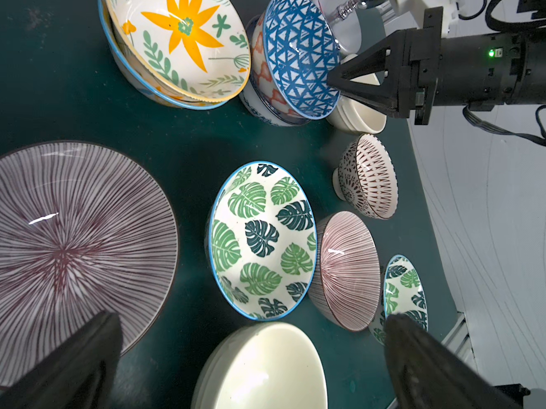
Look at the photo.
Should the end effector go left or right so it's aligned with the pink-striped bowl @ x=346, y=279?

Easy: right.

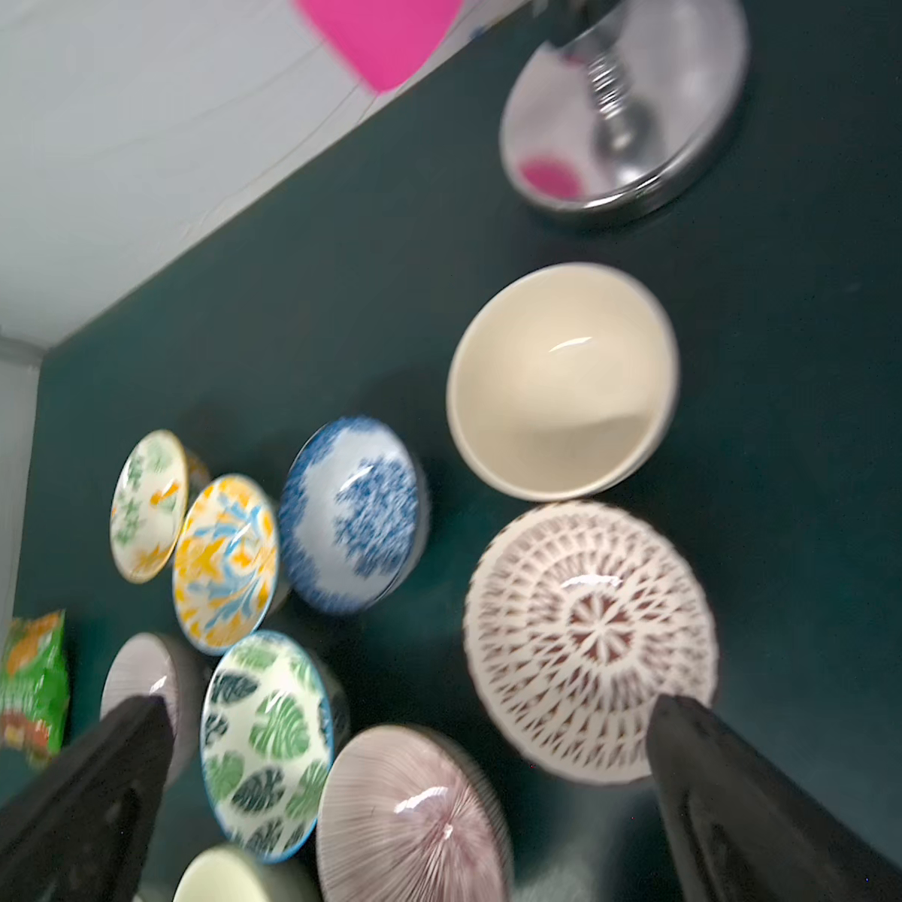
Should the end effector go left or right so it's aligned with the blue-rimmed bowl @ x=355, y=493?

Easy: left.

